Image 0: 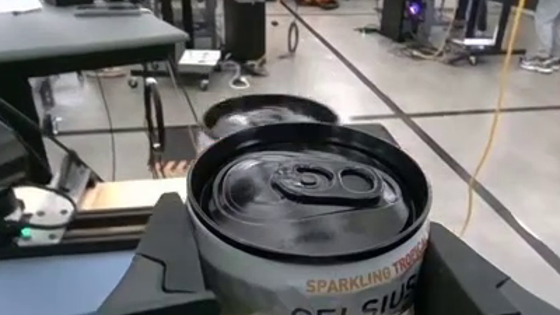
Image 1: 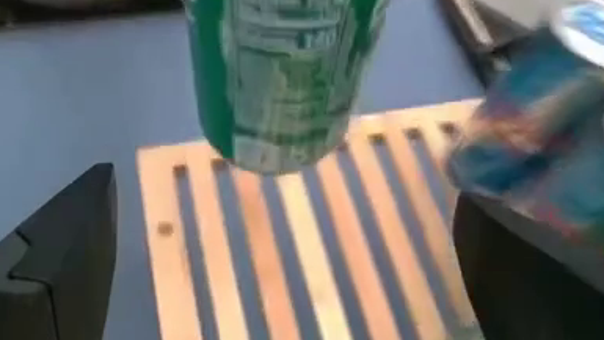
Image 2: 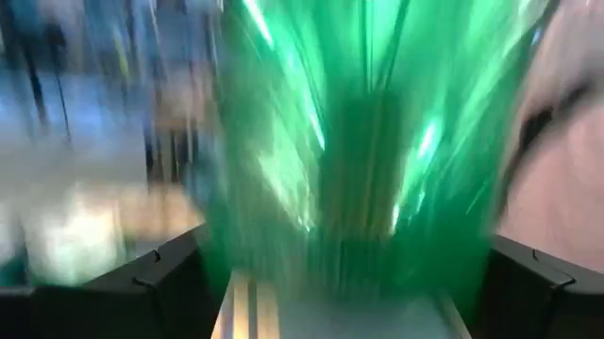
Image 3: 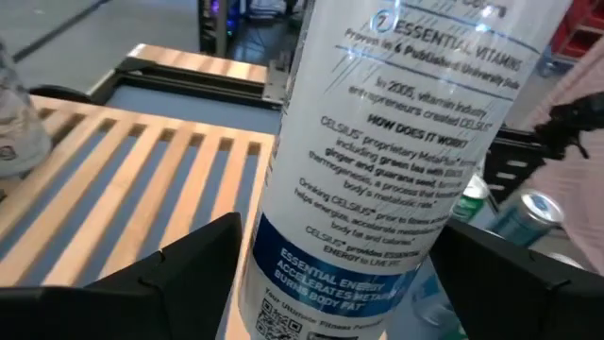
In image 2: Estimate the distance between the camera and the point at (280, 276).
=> Looks like 0.07 m.
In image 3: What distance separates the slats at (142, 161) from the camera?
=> 0.25 m, roughly.
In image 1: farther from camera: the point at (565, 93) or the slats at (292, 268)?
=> The slats at (292, 268) are the farther one.
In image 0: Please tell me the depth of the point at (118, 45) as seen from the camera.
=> Roughly 1.00 m from the viewpoint.
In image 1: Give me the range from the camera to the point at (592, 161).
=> I'd say 0.23 m.
